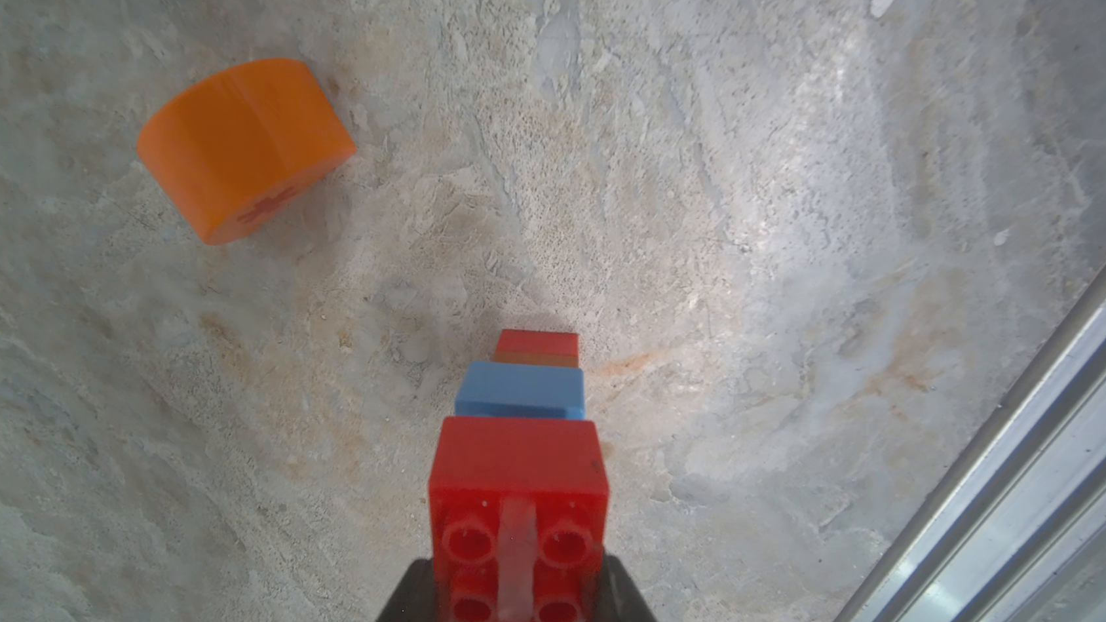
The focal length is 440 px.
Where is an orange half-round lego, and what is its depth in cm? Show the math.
Position in the image: (246, 137)
Opposite edges: (170, 197), (319, 86)
Apparent size = sqrt((319 - 170)^2 + (197 - 86)^2) = 186 px
Actual size ≈ 5.6 cm
Distance from the camera = focal length * actual size / apparent size = 440 * 5.6 / 186 = 13.2 cm
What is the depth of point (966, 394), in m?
0.166
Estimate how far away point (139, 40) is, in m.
0.150
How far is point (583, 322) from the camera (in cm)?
17.2
